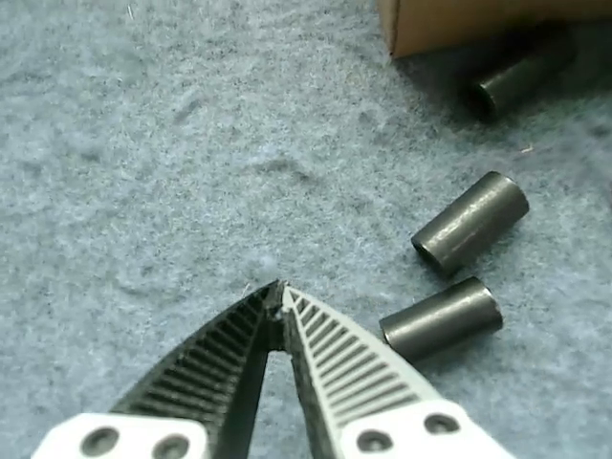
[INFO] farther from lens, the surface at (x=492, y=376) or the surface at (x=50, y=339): surface at (x=50, y=339)
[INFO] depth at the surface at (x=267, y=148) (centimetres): 16.4
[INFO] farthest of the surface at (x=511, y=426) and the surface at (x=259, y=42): surface at (x=259, y=42)
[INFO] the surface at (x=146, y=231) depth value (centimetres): 16.6
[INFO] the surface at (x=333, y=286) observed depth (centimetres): 15.1
